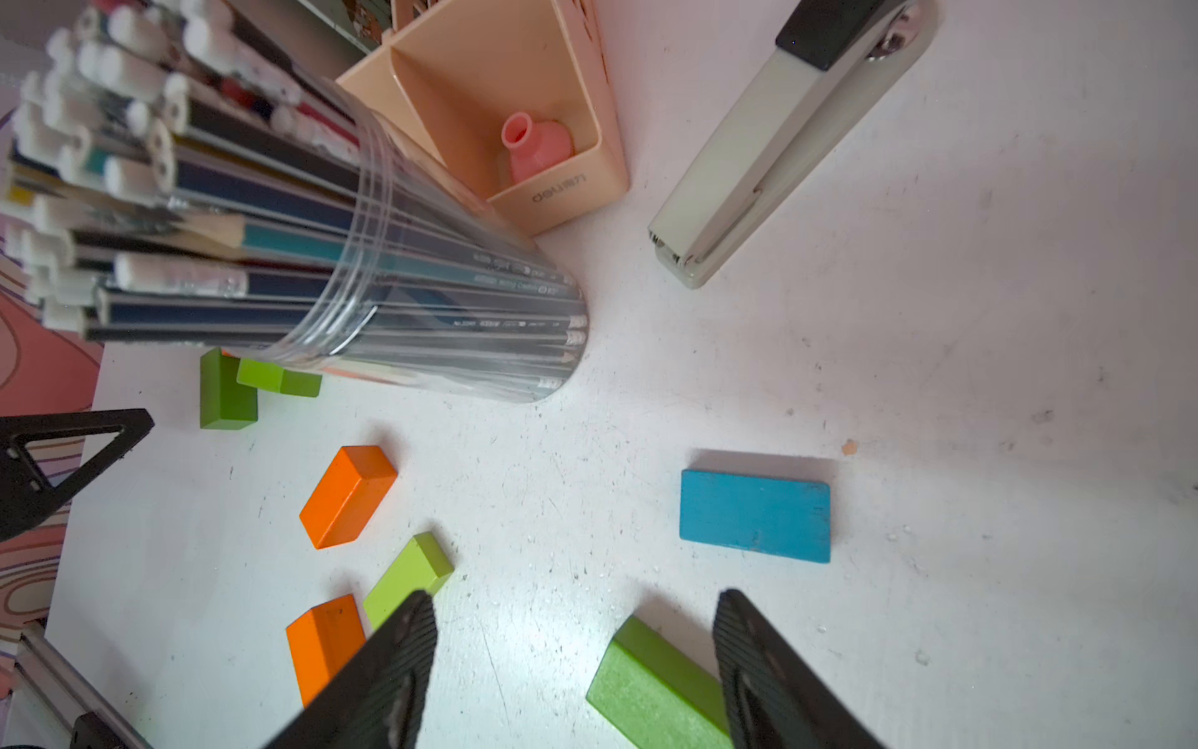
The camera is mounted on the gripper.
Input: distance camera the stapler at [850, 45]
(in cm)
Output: 15.8 cm.
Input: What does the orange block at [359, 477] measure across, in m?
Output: 0.038 m.
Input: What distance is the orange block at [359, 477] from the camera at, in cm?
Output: 26.7 cm.
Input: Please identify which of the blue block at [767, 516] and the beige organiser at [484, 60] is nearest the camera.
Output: The blue block.
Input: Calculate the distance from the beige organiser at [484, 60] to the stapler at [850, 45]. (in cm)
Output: 16.5 cm.
